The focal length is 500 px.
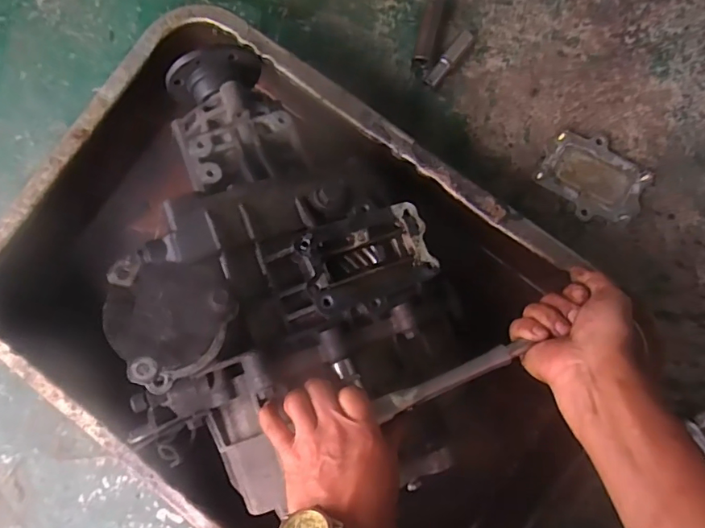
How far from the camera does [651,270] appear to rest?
1.900 ft

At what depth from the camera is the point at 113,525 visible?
0.593 metres

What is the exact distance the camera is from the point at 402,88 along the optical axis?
610 mm

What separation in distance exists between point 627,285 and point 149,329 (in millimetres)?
524

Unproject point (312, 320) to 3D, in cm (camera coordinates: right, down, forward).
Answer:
(-3.5, 4.9, 42.8)

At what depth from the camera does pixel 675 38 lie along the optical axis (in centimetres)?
58.1

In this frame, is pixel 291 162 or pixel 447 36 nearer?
pixel 291 162

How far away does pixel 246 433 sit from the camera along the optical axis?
1.328 feet

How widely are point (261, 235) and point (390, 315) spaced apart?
133 millimetres

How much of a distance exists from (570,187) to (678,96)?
163 millimetres

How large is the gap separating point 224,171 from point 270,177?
0.047 meters

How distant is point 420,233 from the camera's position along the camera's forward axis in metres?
0.459

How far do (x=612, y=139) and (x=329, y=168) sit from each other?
1.157 ft

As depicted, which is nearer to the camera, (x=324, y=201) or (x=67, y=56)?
(x=324, y=201)

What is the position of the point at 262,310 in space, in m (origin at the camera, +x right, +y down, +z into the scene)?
(-0.076, 0.039, 0.415)

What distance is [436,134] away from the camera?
1.980 feet

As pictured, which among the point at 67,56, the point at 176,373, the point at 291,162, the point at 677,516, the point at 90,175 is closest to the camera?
the point at 677,516

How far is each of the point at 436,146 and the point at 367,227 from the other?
21.4cm

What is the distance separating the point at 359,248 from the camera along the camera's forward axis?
448 mm

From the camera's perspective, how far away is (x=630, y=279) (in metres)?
0.584

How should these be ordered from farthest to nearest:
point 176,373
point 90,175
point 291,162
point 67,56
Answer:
1. point 67,56
2. point 90,175
3. point 291,162
4. point 176,373

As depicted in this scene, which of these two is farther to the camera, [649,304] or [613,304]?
[649,304]

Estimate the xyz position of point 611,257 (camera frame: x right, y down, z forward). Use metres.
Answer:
(0.305, -0.007, 0.583)
